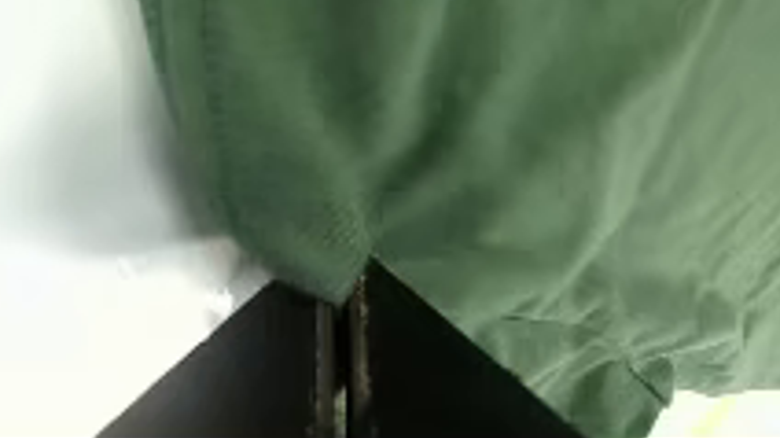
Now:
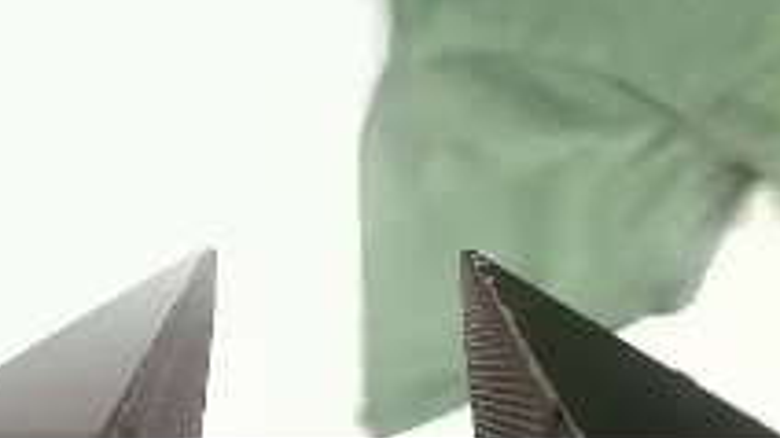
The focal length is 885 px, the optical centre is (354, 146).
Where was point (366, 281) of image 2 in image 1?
out of view
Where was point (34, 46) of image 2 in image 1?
out of view
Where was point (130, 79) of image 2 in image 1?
out of view
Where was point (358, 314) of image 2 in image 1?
out of view
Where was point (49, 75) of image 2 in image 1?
out of view
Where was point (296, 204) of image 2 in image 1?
out of view
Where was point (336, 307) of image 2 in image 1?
out of view
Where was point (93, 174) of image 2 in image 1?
out of view
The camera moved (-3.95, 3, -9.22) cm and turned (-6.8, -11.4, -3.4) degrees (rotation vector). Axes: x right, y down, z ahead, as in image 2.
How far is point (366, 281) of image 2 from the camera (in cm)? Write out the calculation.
Match in image 1: out of view, so can't triangulate
Depth ≈ 31.1 cm
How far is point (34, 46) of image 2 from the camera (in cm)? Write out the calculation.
Match in image 1: out of view, so can't triangulate
Depth ≈ 19.9 cm
